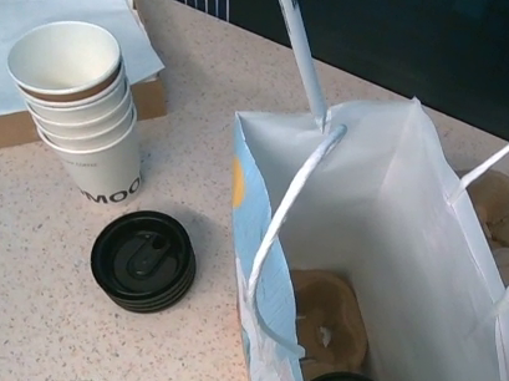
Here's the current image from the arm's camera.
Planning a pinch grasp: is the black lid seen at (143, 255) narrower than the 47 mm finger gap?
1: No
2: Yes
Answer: 1
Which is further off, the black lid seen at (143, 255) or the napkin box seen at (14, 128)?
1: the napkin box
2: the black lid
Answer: 1
